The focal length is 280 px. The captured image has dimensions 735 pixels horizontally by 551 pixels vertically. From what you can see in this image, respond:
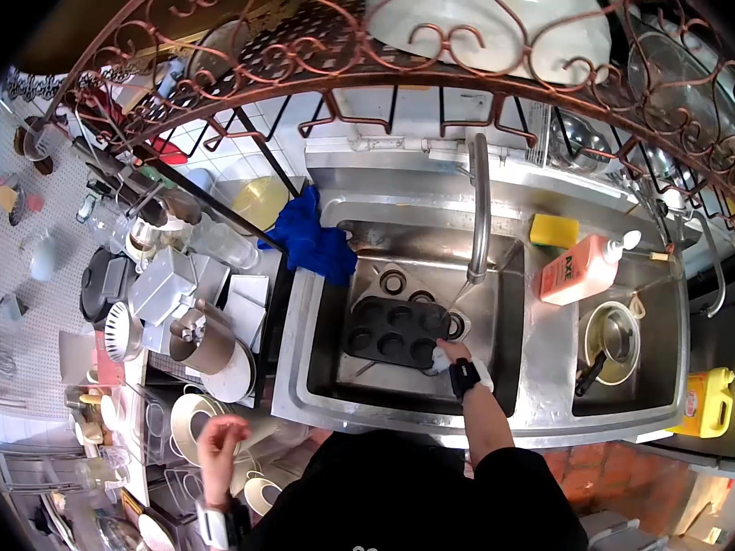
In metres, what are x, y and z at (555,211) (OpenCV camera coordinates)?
(0.464, -0.168, 0.580)

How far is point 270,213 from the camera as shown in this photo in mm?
768

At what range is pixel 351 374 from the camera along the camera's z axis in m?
0.734

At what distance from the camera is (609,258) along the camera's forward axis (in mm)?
322

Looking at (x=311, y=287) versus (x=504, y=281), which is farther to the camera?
(x=504, y=281)

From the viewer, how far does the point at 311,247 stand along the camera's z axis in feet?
2.040

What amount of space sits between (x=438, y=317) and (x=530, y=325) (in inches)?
9.40

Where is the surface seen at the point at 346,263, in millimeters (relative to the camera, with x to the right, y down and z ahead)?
(-54, -32, 733)

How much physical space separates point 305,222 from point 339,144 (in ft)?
0.629

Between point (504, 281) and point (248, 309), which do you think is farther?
point (504, 281)

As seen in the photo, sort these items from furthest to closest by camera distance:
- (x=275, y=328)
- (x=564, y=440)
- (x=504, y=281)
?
(x=504, y=281), (x=275, y=328), (x=564, y=440)

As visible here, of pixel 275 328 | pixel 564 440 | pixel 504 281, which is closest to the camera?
pixel 564 440

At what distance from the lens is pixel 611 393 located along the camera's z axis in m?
0.565

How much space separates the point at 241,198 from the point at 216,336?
0.434 meters

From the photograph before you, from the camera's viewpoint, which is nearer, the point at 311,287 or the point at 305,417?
the point at 305,417

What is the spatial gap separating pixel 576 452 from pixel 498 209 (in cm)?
124.5

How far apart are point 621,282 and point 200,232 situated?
1370mm

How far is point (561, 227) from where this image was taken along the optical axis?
521 millimetres

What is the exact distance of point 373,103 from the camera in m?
0.469

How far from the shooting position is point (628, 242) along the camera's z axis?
27.9 cm

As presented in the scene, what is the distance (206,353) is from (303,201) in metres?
0.412

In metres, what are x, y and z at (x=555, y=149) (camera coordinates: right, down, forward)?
(0.269, -0.189, 0.315)

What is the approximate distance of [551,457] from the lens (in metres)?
0.927
